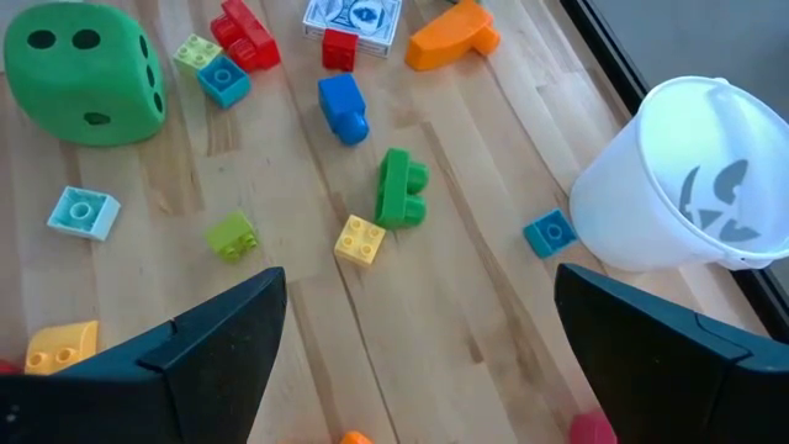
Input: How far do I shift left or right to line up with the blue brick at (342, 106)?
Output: Left: 2.2 in.
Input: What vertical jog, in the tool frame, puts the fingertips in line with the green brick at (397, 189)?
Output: Down: 1.5 in.
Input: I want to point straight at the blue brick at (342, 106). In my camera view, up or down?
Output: Up.
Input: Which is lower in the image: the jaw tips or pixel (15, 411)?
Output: Pixel (15, 411).
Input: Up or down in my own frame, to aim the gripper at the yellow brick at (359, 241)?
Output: Down.
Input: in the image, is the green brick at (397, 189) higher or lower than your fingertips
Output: Higher.
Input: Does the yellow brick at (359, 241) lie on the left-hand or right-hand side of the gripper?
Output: Left.
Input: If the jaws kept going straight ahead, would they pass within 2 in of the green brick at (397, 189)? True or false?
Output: True.
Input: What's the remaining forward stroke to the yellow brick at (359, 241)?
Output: 7.9 in.
